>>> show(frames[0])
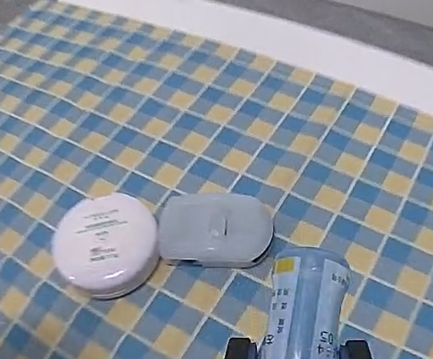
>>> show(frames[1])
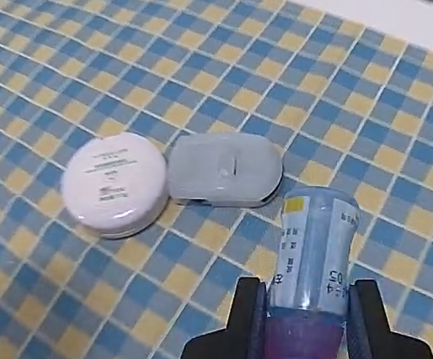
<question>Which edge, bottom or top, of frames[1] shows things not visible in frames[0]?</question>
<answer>bottom</answer>
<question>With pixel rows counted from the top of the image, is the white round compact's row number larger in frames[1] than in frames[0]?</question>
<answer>no</answer>
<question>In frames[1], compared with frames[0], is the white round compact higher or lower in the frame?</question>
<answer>higher</answer>
